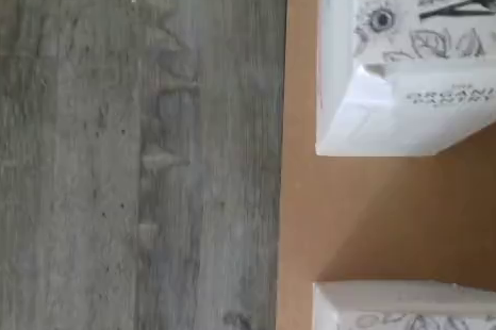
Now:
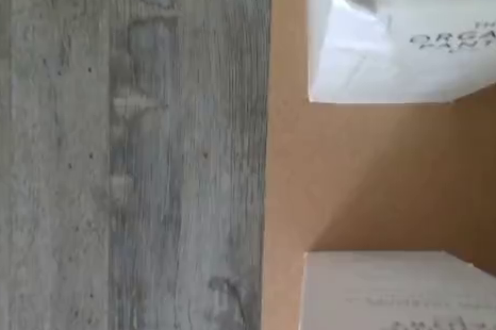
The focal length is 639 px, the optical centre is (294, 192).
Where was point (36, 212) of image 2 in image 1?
[72, 255]
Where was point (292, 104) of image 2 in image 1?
[301, 158]
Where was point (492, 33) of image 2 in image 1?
[463, 92]
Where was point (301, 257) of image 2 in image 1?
[310, 285]
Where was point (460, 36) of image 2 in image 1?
[441, 94]
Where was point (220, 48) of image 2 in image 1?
[236, 113]
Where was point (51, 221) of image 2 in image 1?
[85, 263]
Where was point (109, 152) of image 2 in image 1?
[137, 202]
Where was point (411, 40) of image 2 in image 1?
[407, 97]
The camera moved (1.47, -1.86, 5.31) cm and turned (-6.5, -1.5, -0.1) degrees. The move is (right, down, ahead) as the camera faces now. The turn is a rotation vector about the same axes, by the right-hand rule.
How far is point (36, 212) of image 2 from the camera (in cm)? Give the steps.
Match in image 1: (72, 255)
Lens distortion: small
Corrected for the turn = (72, 255) rotated by (6.5, 1.5, 0.1) degrees = (92, 182)
Shift in x = 92 − 36 = 56 px
Pixels from centre = 92 − 294 = -202 px
Depth = (focal length × move right − pixels from centre × move ahead) ÷ shift = (639 × 1.47 − (-202) × 5.31) ÷ 56 = (939.33 − (-1072.62)) ÷ 56 = 2011.95 ÷ 56 = 35.9 cm
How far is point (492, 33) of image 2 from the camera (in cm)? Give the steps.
Match in image 1: (463, 92)
Lens distortion: small
Corrected for the turn = (463, 92) rotated by (6.5, 1.5, 0.1) degrees = (486, 15)
Shift in y = 15 − 33 = -18 px
Pixels from centre = 15 − 192 = -177 px
Depth = (focal length × move down − pixels from centre × move ahead) ÷ shift = (639 × (-1.86) − (-177) × 5.31) ÷ (-18) = (-1188.54 − (-939.87)) ÷ (-18) = -248.67 ÷ (-18) = 13.8 cm
